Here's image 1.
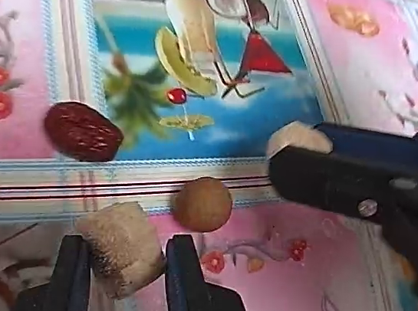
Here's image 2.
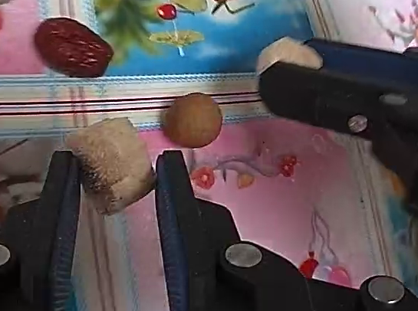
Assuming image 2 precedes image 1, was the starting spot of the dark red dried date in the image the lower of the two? no
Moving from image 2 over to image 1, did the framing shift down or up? up
